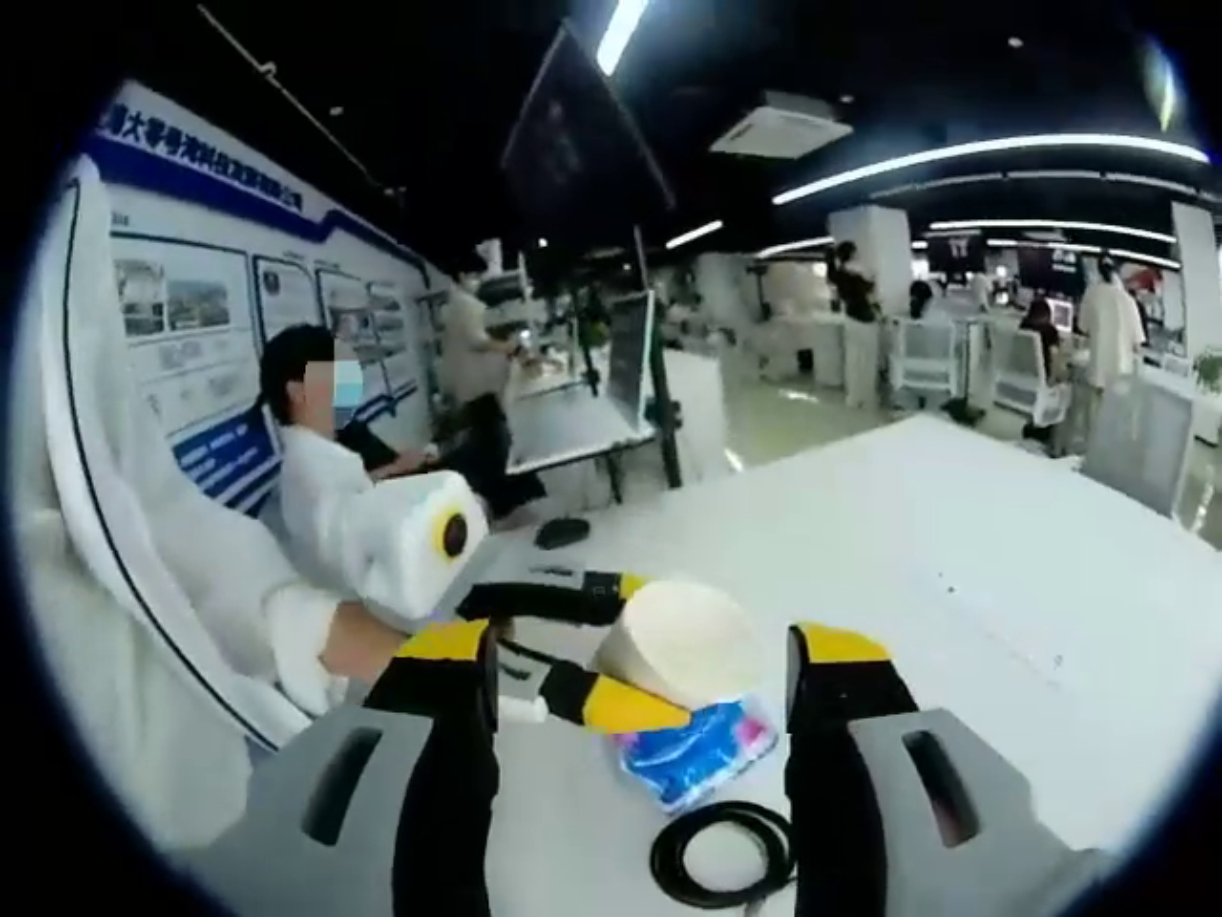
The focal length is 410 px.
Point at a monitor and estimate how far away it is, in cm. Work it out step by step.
Position in the image: (634, 310)
Endpoints: (624, 414), (634, 294)
Size in the image = √((634 − 624)² + (414 − 294)²) = 120 px
Real size ≈ 23.8 cm
Distance = focal length × real size ÷ size in the image = 410 × 23.8 ÷ 120 = 81.3 cm
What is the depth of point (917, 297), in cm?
236.8
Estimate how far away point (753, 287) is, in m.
4.974
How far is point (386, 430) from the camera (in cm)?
322.4
